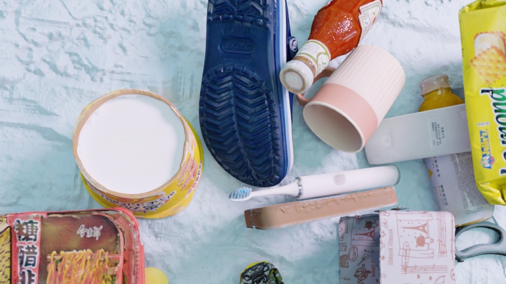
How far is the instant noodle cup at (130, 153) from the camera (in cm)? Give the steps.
Edge pixels: (72, 153), (203, 153)
Real size: about 13.8 cm
Apparent size = 203 - 72 = 131 px
Focal length: about 520 px
Distance from the camera = focal length * real size / apparent size = 520 * 13.8 / 131 = 54.8 cm
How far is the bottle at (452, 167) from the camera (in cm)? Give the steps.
Edge pixels: (427, 77), (470, 224)
Real size: about 19.3 cm
Apparent size = sqrt((470 - 427)^2 + (224 - 77)^2) = 153 px
Distance from the camera = focal length * real size / apparent size = 520 * 19.3 / 153 = 65.6 cm
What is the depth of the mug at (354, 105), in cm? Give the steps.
Edge pixels: (393, 56), (321, 140)
Real size: about 13.3 cm
Apparent size = sqrt((393 - 321)^2 + (140 - 56)^2) = 111 px
Distance from the camera = focal length * real size / apparent size = 520 * 13.3 / 111 = 62.3 cm
